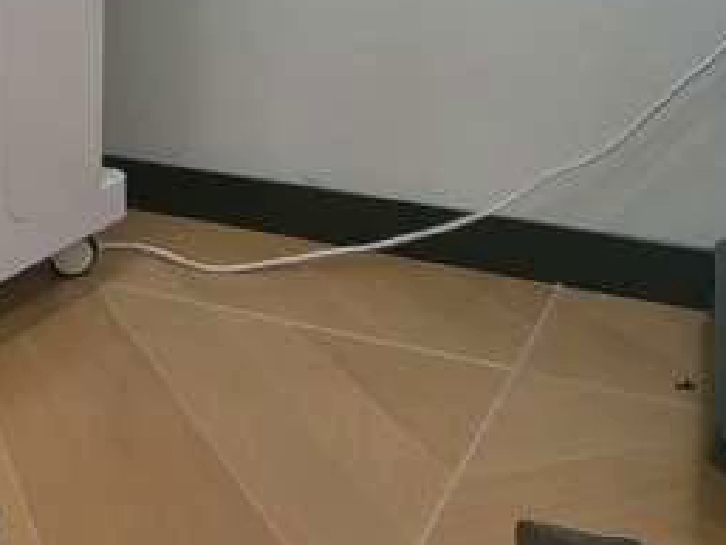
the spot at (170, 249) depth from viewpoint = 114.9 cm
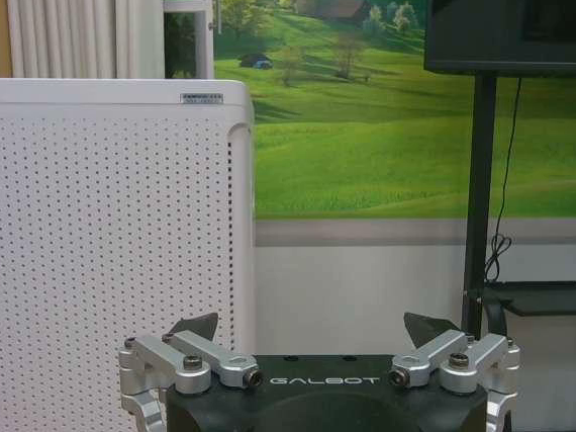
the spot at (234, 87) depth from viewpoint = 67.0 cm
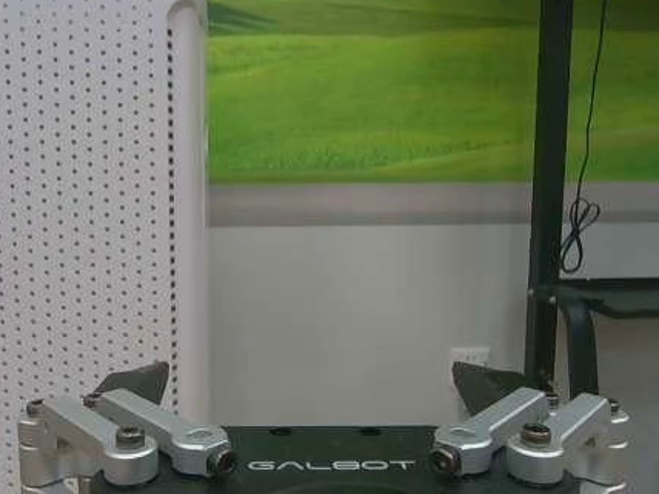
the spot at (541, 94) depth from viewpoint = 111.4 cm
